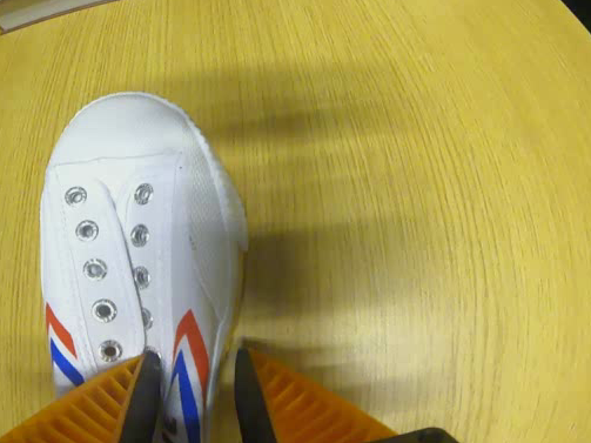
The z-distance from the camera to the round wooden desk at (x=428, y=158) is 0.190 m.
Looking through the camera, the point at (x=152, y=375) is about 0.118 m away.
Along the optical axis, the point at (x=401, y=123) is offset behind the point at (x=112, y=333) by 0.069 m.
